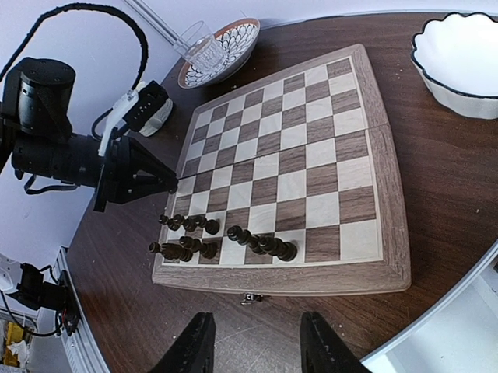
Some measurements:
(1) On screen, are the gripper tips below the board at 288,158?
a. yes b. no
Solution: a. yes
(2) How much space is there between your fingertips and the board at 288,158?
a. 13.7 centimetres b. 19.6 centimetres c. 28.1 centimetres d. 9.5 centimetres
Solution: b. 19.6 centimetres
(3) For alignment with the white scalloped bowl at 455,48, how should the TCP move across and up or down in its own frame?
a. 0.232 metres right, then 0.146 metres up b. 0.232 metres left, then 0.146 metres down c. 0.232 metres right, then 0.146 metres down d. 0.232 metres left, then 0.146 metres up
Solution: a. 0.232 metres right, then 0.146 metres up
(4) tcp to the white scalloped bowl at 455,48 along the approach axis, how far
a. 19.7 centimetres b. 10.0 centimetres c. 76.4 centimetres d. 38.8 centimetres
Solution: a. 19.7 centimetres
